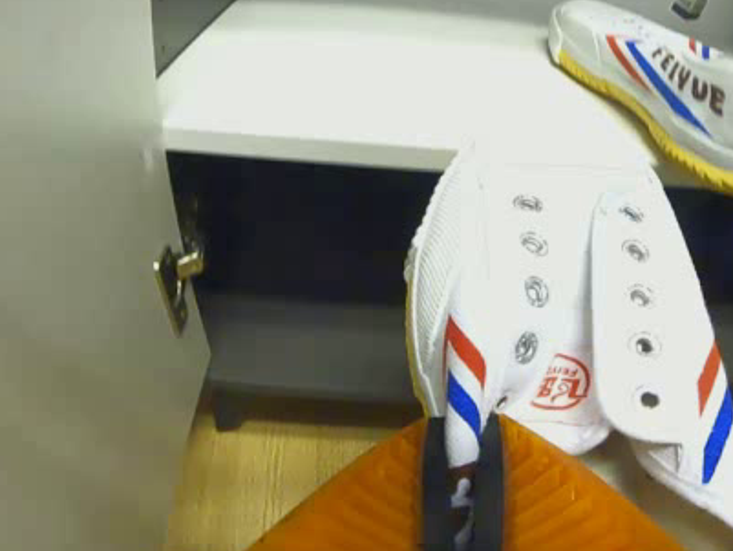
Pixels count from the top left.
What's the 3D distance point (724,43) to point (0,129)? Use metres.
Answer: 0.628 metres
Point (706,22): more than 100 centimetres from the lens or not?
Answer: no
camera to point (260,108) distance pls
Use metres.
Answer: 0.284 metres
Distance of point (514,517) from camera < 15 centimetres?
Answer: yes
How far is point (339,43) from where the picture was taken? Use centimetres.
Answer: 36.2 centimetres
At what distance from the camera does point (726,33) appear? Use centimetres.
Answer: 47.2 centimetres
